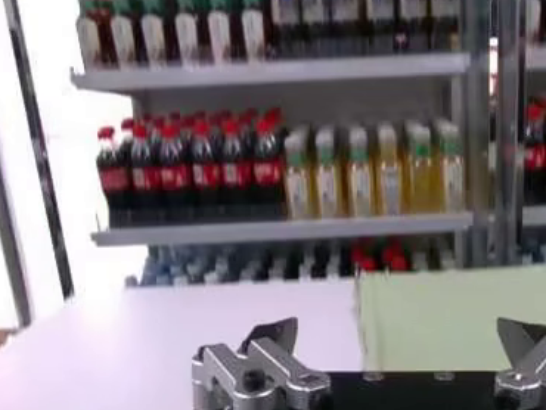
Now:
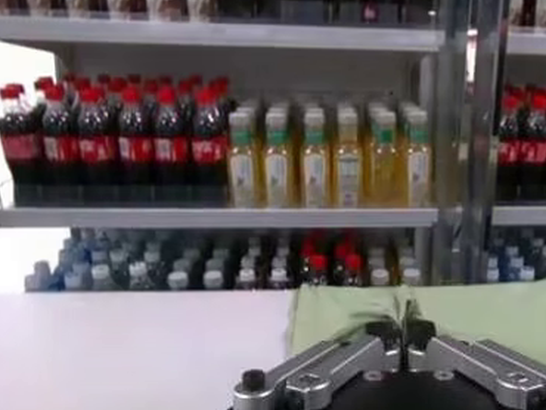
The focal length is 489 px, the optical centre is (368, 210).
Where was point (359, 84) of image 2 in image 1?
[396, 106]
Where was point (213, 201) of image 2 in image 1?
[273, 216]
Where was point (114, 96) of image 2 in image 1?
[185, 131]
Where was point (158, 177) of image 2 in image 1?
[226, 198]
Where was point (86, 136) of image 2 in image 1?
[166, 166]
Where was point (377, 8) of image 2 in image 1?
[408, 39]
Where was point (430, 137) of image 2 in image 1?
[463, 149]
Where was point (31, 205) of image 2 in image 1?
[123, 227]
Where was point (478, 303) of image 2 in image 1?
[503, 281]
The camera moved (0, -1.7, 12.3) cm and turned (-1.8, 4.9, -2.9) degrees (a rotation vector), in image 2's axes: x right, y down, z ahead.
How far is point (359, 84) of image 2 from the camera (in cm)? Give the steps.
Match in image 1: (396, 106)
Lens distortion: small
Without the rotation = (396, 106) rotated by (1.8, -4.9, 2.9) degrees = (360, 91)
Disparity in y = 91 - 84 = 7 px, too small to triangulate
Depth ~ 131.6 cm
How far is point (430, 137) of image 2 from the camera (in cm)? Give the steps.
Match in image 1: (463, 149)
Lens distortion: small
Without the rotation = (463, 149) rotated by (1.8, -4.9, 2.9) degrees = (424, 138)
Disparity in x = 424 - 430 = -6 px, too small to triangulate
Depth ~ 102.7 cm
